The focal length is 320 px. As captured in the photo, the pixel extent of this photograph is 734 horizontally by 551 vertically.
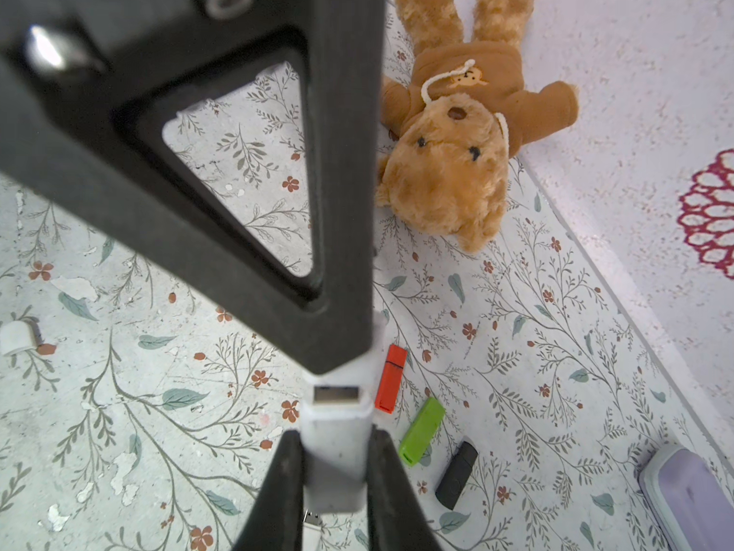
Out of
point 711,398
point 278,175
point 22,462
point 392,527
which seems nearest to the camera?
point 392,527

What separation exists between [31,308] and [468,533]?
39.0cm

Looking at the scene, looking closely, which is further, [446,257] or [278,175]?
[446,257]

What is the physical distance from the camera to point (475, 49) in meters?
0.36

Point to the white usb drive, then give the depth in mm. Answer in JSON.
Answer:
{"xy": [335, 483], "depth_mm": 93}

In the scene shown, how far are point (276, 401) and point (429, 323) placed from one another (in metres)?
0.17

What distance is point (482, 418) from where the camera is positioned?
33.8cm

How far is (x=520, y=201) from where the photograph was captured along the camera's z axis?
455 mm

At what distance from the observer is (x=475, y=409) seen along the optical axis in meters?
0.34

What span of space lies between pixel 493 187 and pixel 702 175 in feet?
0.94

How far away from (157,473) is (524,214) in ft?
1.55

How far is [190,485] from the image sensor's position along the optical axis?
0.726 feet

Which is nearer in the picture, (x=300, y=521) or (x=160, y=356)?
(x=300, y=521)

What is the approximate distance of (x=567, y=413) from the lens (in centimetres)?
38.7

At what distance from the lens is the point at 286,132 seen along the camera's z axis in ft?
1.08

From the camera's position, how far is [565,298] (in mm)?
438

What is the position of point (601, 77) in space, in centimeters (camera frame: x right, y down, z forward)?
(28.5, -22.7, 41.9)

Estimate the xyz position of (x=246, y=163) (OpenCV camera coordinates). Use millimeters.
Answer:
(-119, -102, 302)
